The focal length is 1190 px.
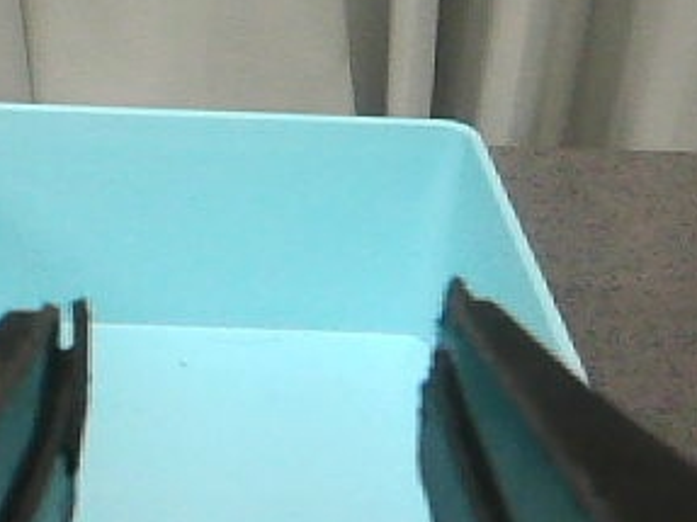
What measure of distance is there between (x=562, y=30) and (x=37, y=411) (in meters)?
0.64

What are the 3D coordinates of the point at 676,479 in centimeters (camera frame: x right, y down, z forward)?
(2.2, 1.5, 8.7)

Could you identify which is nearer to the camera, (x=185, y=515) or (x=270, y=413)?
(x=185, y=515)

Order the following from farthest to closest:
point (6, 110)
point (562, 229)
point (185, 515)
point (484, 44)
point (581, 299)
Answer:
point (484, 44), point (562, 229), point (581, 299), point (6, 110), point (185, 515)

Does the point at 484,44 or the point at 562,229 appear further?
the point at 484,44

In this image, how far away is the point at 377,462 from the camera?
46.0 centimetres

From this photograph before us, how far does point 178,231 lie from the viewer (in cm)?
49.3

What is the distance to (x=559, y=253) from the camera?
1.993 feet

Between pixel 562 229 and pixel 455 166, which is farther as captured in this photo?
pixel 562 229

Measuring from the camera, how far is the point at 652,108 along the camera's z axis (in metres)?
0.72

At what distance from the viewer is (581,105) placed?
746mm

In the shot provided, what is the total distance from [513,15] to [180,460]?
0.35 m

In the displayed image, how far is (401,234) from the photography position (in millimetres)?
502

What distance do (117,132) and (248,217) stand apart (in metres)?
0.07

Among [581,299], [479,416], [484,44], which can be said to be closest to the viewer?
[479,416]

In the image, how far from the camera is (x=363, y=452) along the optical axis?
18.21 inches

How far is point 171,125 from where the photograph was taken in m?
0.47

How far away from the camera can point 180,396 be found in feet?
1.57

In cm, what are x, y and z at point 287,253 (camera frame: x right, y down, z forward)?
(-2.5, -0.3, 50.3)

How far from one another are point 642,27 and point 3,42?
0.37 m

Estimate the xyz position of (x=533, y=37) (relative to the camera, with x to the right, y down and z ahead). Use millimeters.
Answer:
(107, -129, 689)

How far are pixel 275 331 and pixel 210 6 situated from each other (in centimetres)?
21.0
